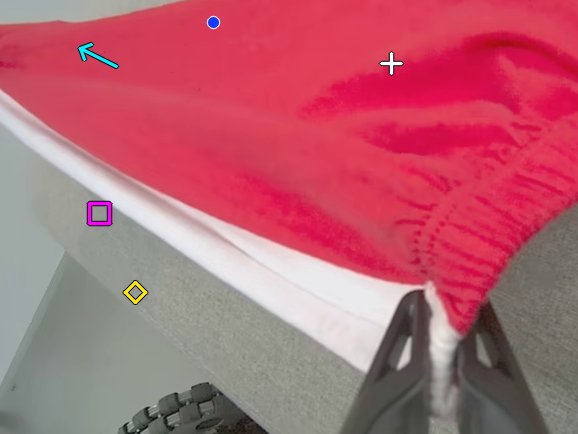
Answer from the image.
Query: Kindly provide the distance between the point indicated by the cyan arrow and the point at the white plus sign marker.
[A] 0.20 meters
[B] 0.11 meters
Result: [A]
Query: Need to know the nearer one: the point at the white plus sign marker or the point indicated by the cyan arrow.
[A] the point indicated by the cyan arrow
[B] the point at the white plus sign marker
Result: [B]
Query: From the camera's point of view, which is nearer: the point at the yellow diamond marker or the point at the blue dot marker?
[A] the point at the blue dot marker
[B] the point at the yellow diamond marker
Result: [A]
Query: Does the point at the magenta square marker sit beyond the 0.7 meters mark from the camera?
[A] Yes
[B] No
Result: [B]
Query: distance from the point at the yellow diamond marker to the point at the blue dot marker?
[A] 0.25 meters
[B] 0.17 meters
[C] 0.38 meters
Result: [B]
